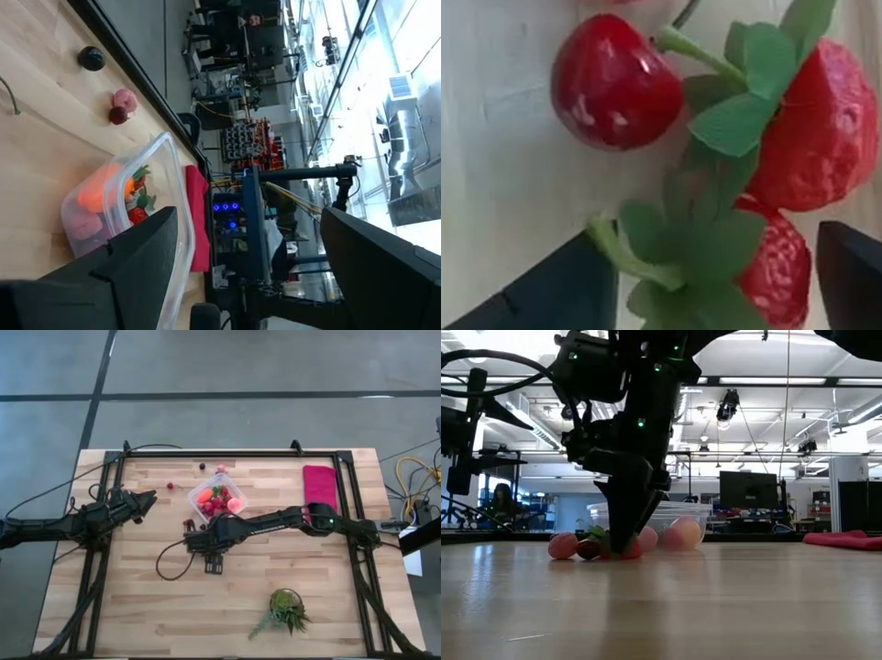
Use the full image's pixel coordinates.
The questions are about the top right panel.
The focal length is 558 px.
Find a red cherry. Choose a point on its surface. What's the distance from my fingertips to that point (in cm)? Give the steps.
Where the fingertips would meet: at (732, 247), depth ≈ 10.9 cm
Red cherry: at (617, 85), depth ≈ 9.6 cm
Ahead = object depth − fingertip depth = 9.6 − 10.9 = -1.3 cm
Right of the fingertips ≈ -2.1 cm
Down from the fingertips ≈ -3.0 cm
Distance = √(ahead² + right² + down²) = √((-1.3)² + (-2.1)² + (-3.0)²) = 3.9 cm
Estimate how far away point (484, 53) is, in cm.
11.1
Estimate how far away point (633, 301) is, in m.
0.10
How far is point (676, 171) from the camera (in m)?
0.11
